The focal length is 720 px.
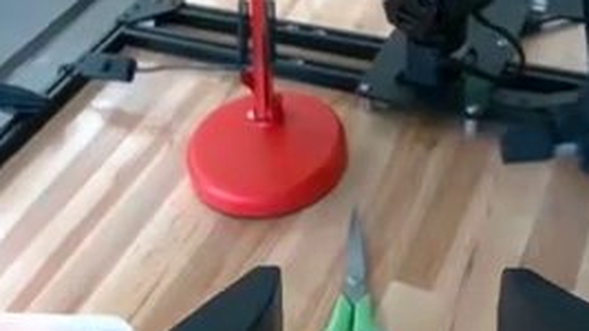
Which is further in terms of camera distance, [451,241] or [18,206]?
[18,206]

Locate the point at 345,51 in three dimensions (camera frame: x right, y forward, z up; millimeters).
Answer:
(56, 773, 122)

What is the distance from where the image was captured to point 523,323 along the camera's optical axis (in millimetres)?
92

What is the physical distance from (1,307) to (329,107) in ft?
1.10

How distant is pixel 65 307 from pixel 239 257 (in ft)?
0.48

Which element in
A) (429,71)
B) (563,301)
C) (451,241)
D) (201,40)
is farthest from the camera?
(201,40)

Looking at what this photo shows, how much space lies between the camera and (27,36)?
8.218ft

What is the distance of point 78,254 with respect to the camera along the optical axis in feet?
2.05

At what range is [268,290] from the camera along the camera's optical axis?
9.8cm

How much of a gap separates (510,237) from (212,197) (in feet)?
0.84

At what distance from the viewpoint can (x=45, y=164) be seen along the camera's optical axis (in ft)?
2.36

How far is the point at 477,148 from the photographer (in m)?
0.66

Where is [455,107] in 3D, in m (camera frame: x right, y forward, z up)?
(0.153, 0.673, 0.055)

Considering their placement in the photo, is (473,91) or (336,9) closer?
(473,91)

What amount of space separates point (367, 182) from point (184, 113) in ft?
0.71

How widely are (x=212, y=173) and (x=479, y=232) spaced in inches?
9.35

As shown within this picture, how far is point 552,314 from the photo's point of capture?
86 mm

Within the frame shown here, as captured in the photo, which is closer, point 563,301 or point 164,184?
point 563,301

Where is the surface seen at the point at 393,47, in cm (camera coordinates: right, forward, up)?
(10.3, 73.5, 12.1)

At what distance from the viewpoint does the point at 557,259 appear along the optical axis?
559mm

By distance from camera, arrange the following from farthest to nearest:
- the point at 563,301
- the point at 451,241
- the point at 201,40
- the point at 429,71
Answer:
the point at 201,40, the point at 429,71, the point at 451,241, the point at 563,301

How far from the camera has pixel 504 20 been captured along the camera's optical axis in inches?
28.91

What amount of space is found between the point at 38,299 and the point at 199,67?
31.9 cm
